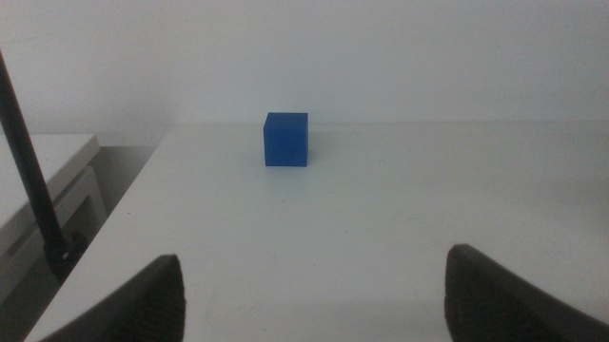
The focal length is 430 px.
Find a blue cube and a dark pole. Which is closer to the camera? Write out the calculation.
Blue cube: at (286, 140), depth ≈ 51.3 cm
Dark pole: at (28, 171), depth ≈ 41.3 cm
Depths: 41.3 < 51.3
Closer to the camera: dark pole
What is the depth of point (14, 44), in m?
0.60
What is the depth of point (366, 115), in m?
0.65
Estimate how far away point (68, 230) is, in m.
0.59
